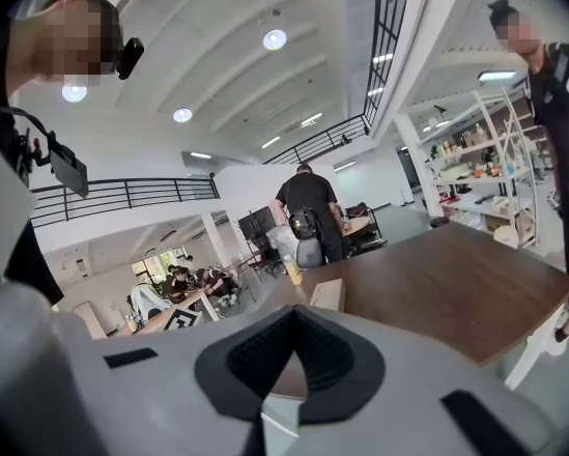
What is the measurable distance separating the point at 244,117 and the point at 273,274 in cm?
648.2

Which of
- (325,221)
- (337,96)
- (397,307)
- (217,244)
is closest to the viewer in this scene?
(397,307)

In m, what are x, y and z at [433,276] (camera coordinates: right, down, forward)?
(0.539, 0.175, 0.417)

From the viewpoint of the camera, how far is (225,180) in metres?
5.197

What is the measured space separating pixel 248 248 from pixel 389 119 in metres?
5.301

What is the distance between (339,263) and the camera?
925 millimetres

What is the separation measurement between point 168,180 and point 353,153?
5.944 m

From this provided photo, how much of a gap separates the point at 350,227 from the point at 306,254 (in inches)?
33.03

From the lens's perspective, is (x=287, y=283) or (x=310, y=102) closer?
(x=287, y=283)

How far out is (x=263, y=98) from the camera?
17.205 ft

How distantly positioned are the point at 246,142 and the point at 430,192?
8444 millimetres

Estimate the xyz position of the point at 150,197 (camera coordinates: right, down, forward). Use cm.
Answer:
(-352.4, -80.9, 342.8)

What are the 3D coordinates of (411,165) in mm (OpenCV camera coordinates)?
(5243, -2642, 5104)

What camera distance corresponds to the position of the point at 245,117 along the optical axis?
19.606 ft

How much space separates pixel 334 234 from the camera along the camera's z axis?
1.369 meters

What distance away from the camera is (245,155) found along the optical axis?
26.292 ft

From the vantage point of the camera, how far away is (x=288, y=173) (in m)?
4.342

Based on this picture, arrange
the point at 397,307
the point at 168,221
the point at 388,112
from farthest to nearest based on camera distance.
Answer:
the point at 168,221 → the point at 388,112 → the point at 397,307

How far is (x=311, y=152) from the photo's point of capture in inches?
237.30

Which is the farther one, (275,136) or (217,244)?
(275,136)

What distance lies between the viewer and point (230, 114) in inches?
212.35

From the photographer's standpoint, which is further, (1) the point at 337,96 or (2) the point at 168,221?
(1) the point at 337,96

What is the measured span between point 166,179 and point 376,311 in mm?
5367
